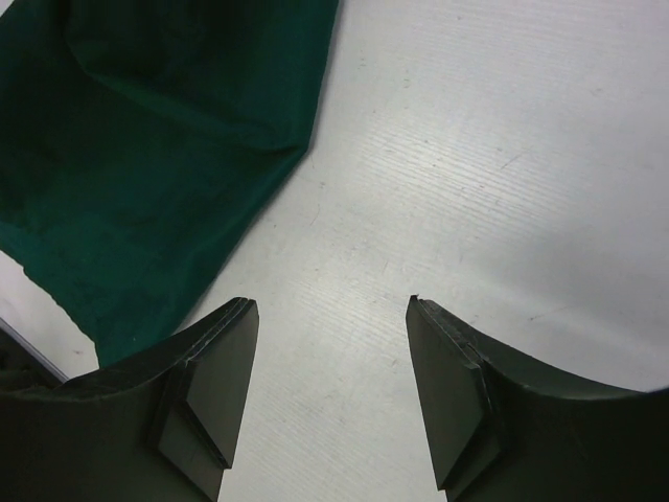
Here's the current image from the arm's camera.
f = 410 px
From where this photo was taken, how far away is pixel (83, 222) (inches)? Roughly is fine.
17
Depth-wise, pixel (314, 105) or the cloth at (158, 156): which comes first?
pixel (314, 105)
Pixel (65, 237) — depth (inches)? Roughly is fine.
18
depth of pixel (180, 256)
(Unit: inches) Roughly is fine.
15
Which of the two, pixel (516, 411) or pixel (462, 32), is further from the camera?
pixel (462, 32)
